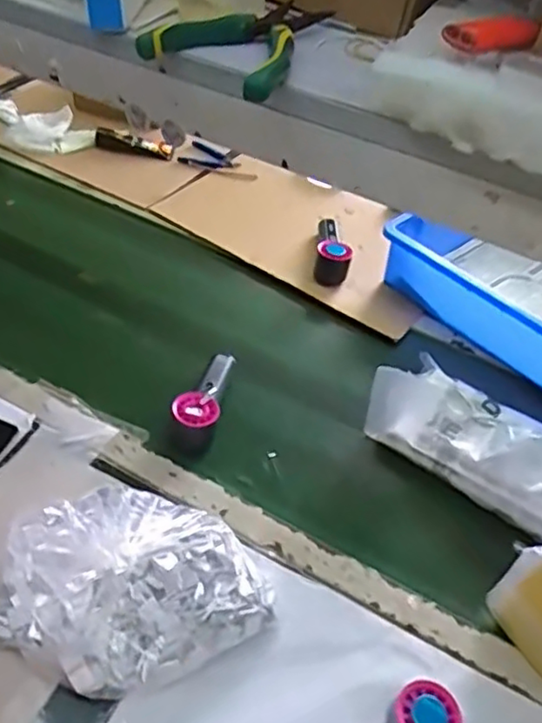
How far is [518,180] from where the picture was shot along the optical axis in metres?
0.378

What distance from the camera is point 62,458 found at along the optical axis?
75.2 centimetres

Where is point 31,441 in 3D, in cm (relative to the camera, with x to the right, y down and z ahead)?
(-29.1, 9.7, 76.6)

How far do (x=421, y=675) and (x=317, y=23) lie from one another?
0.593m

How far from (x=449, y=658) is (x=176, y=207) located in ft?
3.013

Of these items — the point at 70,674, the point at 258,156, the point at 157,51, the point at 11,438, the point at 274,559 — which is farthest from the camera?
the point at 258,156

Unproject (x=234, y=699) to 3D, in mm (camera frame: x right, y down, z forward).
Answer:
(-36, 319, 618)

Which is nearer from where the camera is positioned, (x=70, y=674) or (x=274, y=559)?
(x=70, y=674)

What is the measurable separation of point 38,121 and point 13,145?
7.8 centimetres

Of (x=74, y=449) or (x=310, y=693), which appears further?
(x=74, y=449)

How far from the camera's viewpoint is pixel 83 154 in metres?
1.202

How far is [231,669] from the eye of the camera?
628 mm

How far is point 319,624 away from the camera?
0.666 metres

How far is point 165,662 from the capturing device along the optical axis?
0.615 meters

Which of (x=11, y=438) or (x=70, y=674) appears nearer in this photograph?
(x=70, y=674)

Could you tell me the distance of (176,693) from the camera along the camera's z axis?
61.1 cm

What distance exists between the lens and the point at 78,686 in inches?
23.35

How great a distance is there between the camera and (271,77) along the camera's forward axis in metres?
0.396

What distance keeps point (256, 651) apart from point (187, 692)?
0.248ft

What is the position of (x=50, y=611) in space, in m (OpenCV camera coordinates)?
(-0.208, 0.235, 0.603)

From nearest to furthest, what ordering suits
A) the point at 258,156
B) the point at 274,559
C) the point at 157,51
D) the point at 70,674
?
1. the point at 157,51
2. the point at 70,674
3. the point at 274,559
4. the point at 258,156

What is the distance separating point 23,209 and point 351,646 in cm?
99.8

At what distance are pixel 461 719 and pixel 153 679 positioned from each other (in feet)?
0.954
